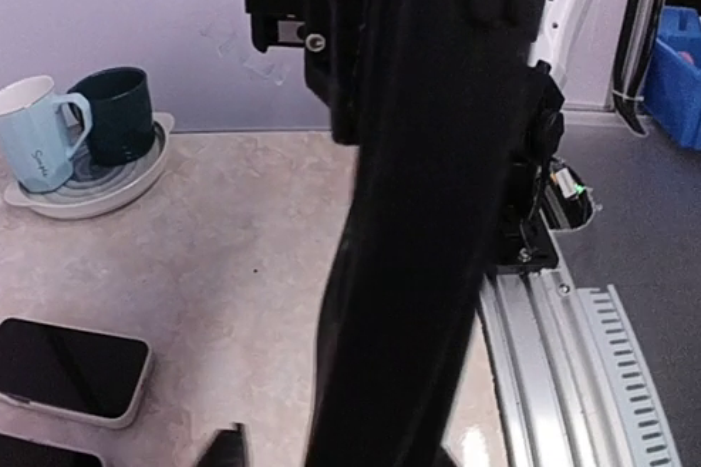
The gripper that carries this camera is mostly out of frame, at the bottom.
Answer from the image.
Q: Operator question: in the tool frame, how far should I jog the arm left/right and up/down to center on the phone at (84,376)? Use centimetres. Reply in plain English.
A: Move the gripper 17.0 centimetres left and 17.3 centimetres down.
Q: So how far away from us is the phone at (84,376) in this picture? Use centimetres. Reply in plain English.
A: 32.8 centimetres or so.
